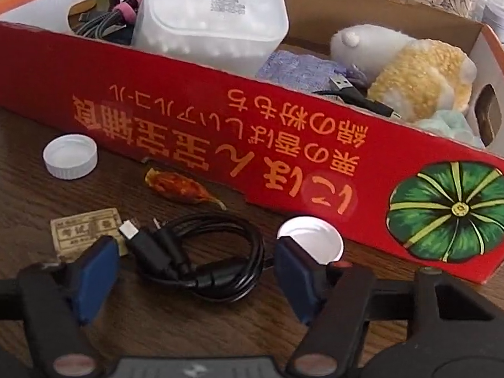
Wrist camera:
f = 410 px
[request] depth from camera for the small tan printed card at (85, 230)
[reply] 17cm
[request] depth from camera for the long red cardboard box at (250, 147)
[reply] 18cm
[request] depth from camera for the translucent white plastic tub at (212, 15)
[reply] 17cm
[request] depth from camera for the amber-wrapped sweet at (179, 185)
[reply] 19cm
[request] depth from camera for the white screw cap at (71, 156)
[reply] 21cm
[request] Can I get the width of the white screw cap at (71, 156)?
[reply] 3cm
